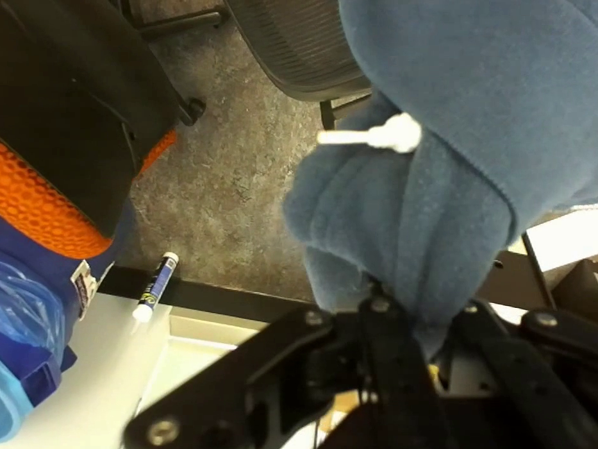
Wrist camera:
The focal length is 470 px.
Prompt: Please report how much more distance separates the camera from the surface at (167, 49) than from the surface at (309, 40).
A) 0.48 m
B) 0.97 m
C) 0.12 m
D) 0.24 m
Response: A

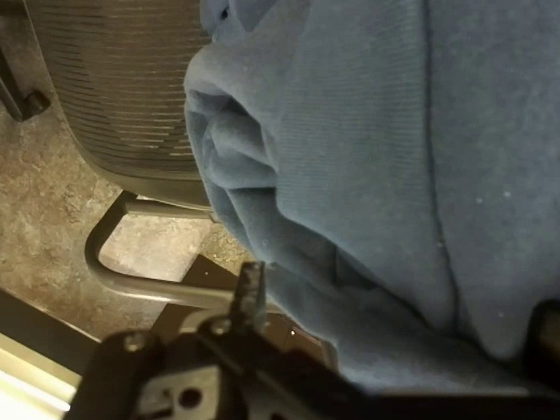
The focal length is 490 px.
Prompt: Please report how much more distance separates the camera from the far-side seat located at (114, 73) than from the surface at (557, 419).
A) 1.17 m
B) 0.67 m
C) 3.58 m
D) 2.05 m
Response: B

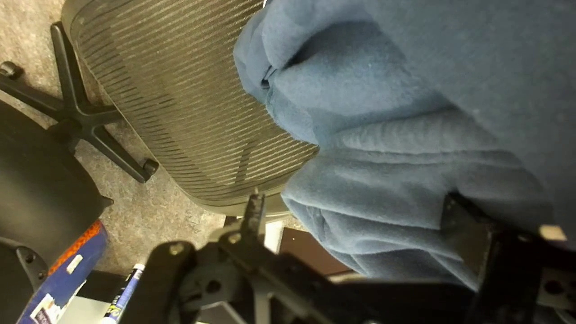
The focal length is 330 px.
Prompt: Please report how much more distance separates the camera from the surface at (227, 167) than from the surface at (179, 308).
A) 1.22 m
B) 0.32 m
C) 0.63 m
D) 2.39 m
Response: C

